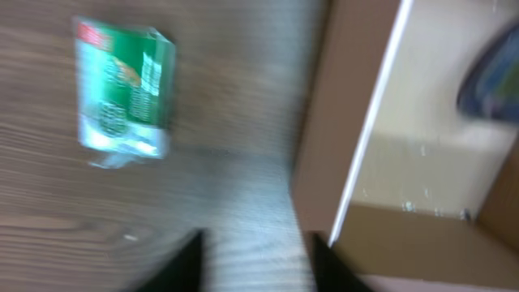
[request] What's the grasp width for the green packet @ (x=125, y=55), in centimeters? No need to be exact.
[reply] ~7 cm.
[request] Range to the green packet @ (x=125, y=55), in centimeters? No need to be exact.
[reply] ~17 cm.
